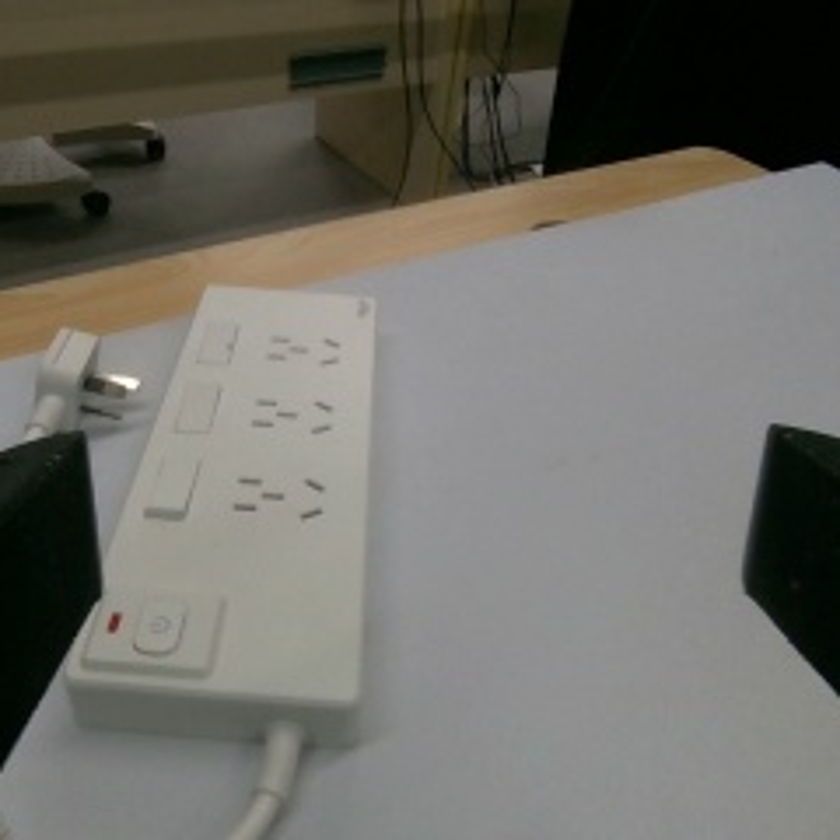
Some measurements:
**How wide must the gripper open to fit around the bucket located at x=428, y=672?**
I can't spot any bucket.

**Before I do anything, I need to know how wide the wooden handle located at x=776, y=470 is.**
I can't answer that: there isn't a wooden handle in the photo.

